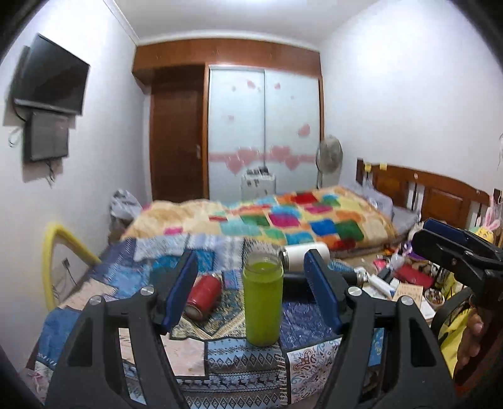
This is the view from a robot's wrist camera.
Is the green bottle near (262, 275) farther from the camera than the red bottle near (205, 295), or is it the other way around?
The red bottle, it's more distant.

